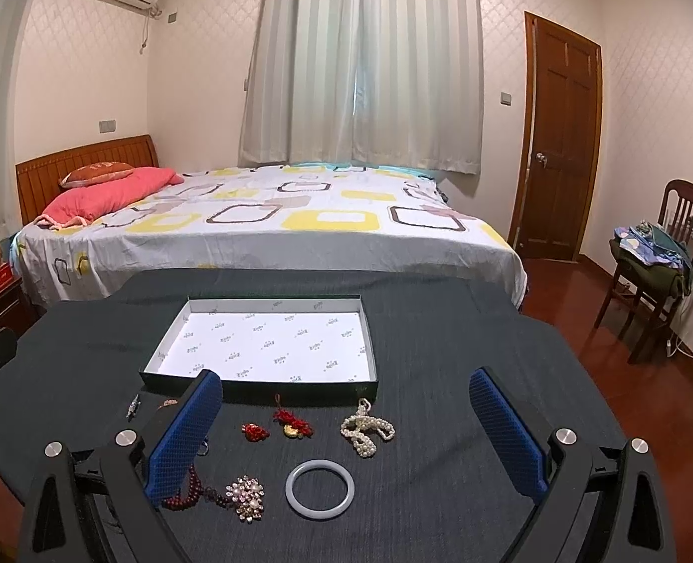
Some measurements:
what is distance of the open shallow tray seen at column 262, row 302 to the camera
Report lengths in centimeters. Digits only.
52.5
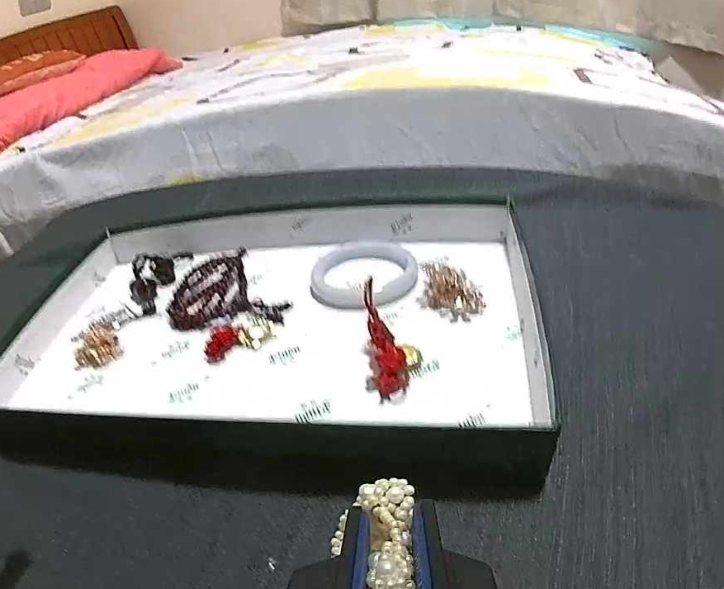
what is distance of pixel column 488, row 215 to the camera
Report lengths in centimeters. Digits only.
34.0
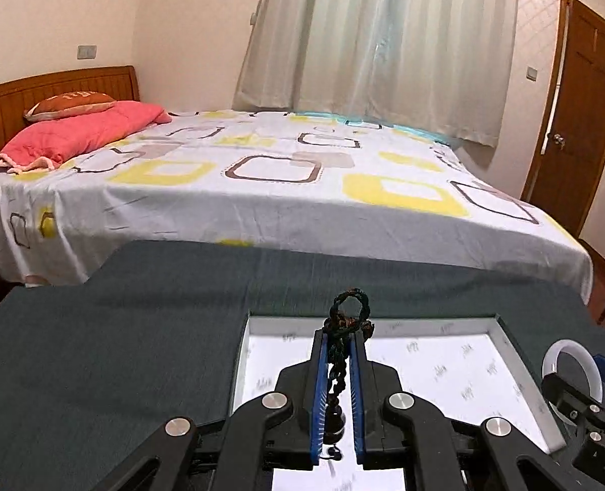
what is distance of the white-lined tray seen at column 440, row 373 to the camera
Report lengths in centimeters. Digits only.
30.5
